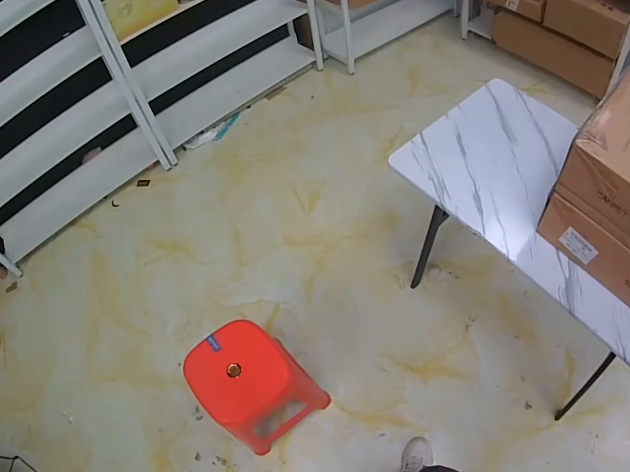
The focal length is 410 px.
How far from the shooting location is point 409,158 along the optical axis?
3.938 feet

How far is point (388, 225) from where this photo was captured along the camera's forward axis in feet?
6.465

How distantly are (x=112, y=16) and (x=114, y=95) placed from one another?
47.6 centimetres

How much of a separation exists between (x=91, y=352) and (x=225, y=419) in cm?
99.7

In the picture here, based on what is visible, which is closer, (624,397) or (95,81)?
(624,397)

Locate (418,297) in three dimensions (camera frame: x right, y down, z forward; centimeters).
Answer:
(44.7, 27.6, 174.9)

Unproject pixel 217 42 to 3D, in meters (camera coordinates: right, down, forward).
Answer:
(-0.577, -1.114, 2.164)

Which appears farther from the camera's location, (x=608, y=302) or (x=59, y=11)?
(x=59, y=11)

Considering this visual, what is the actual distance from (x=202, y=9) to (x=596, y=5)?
2.318 metres

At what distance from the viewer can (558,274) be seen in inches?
36.34

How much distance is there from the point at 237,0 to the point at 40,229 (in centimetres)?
179.4

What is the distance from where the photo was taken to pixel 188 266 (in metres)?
1.927

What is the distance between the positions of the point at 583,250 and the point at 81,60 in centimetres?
215.8

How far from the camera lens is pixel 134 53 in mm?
1780

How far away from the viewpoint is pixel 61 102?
176.7cm

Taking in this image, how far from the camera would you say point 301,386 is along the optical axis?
1494 millimetres

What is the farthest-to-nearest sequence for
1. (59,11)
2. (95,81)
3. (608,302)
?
1. (95,81)
2. (59,11)
3. (608,302)

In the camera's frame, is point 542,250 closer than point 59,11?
Yes

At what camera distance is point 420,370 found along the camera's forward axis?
156.2cm

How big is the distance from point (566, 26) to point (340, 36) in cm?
150.5

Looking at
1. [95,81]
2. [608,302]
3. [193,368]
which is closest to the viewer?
[608,302]

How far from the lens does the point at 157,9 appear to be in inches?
64.80

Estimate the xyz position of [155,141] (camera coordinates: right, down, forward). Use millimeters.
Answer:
(-895, -510, 2137)
